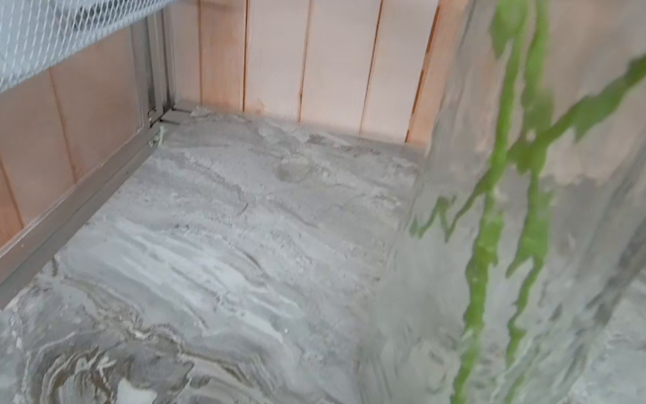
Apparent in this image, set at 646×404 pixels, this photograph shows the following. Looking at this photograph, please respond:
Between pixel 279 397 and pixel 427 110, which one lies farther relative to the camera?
pixel 427 110

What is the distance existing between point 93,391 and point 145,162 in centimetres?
20.3

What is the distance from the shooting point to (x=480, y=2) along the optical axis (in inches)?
4.93

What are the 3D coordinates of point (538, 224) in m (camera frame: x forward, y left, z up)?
(0.132, -0.059, -0.006)

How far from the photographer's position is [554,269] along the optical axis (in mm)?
139

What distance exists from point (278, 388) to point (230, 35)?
36.1cm

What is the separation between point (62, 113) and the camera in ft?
1.176

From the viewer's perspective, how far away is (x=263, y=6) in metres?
0.441

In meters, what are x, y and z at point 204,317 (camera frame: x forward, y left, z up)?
(0.249, 0.071, -0.064)

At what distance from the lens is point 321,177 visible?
375mm

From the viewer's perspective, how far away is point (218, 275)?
27.5cm

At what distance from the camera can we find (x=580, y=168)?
12.0 cm

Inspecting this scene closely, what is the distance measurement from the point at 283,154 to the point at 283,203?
6.7cm

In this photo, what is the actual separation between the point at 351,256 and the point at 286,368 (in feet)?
0.315

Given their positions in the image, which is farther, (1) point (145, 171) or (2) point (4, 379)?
(1) point (145, 171)

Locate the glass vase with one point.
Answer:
(587, 173)

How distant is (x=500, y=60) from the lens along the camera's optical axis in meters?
0.119
